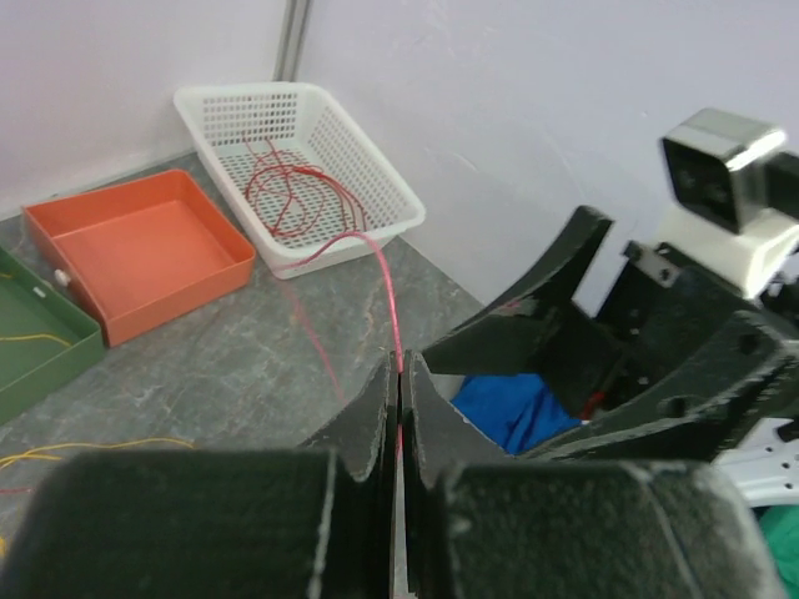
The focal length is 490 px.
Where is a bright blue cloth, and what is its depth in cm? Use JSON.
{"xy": [517, 412], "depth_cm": 67.0}
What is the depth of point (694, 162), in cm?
19.9
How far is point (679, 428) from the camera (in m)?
0.183
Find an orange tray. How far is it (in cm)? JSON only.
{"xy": [145, 248], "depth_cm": 64.7}
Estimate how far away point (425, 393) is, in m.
0.107
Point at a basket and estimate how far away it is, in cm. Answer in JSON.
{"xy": [234, 121], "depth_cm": 78.7}
